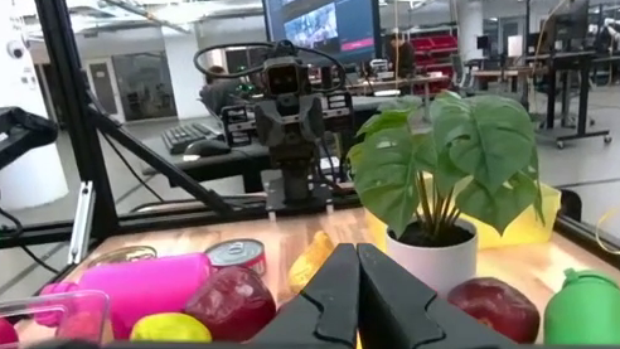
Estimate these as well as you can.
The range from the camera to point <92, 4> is 5.23 meters.
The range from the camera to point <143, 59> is 5.45 meters.
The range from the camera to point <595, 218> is 2.61 meters.
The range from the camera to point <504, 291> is 0.34 meters.
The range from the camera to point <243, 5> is 5.46 meters.
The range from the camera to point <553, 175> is 3.46 meters.
